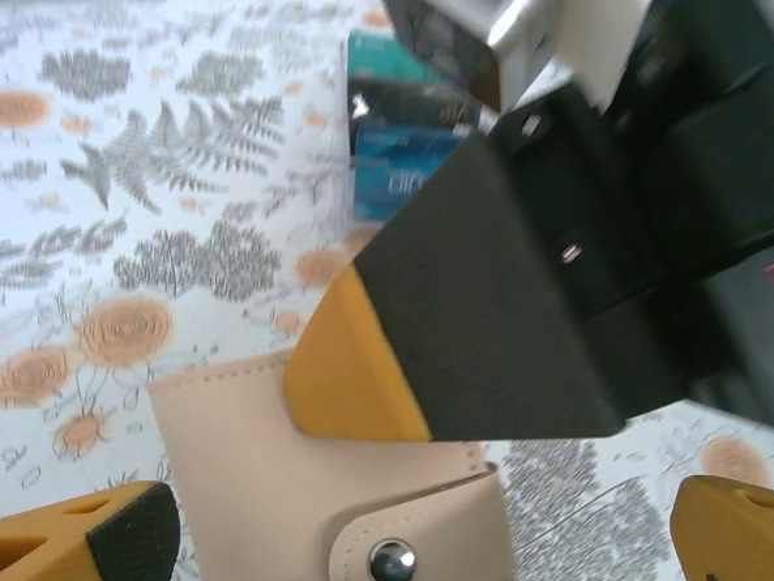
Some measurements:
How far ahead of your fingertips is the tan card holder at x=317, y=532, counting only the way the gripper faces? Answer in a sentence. In the gripper's forward direction, the gap from the tips to the tan card holder at x=317, y=532 measures 1.0 centimetres.
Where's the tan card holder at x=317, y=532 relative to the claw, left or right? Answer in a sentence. To line up with the tan card holder at x=317, y=532, the gripper must shift left.
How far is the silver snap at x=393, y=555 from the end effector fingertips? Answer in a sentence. The distance from the fingertips to the silver snap at x=393, y=555 is 1.8 centimetres.
